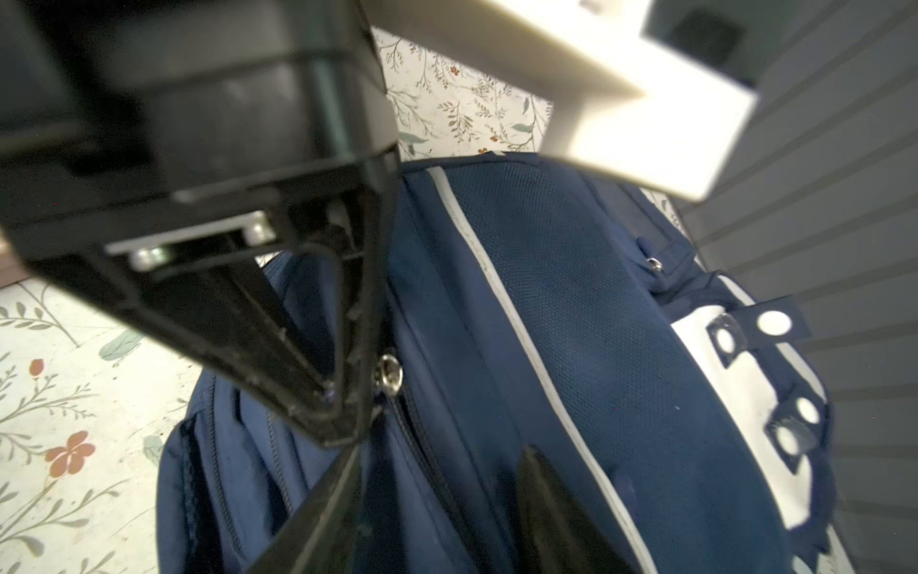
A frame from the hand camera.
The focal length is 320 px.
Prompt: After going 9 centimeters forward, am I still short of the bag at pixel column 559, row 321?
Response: No.

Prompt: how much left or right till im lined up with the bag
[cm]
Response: Right: 5.5 centimeters.

